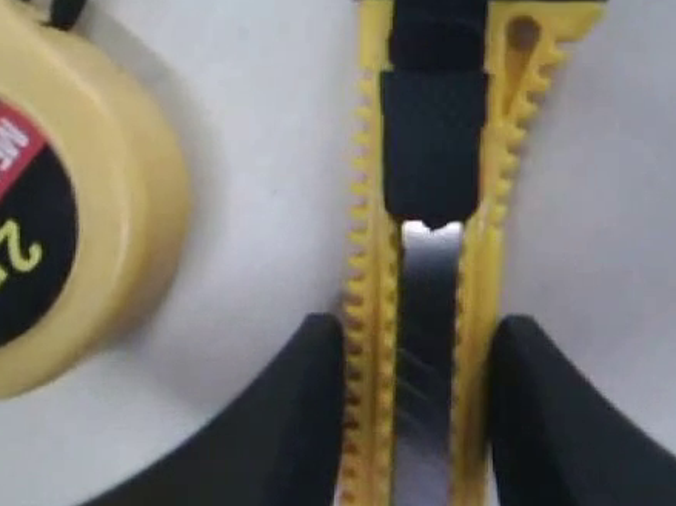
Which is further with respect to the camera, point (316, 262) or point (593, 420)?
point (316, 262)

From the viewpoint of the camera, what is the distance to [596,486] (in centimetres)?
7.2

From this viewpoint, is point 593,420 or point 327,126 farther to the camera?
point 327,126

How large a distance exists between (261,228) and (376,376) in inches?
1.28

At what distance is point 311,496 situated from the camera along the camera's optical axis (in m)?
0.093

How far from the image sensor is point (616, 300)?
12.3cm

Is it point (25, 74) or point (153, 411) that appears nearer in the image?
point (25, 74)

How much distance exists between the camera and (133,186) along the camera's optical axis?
112 millimetres

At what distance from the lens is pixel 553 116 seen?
119mm

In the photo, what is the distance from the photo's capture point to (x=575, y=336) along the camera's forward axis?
125 millimetres

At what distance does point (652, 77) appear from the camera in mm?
115

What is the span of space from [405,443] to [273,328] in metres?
0.031

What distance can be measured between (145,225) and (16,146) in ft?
0.070

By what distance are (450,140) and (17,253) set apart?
0.065 m

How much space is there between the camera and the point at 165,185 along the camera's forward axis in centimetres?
11.9

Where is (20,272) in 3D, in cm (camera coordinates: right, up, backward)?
(-4.6, -0.3, -11.6)

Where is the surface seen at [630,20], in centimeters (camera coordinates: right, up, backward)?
(4.6, 3.6, -11.4)

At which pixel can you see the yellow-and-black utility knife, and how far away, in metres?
(442,151), 0.106 metres
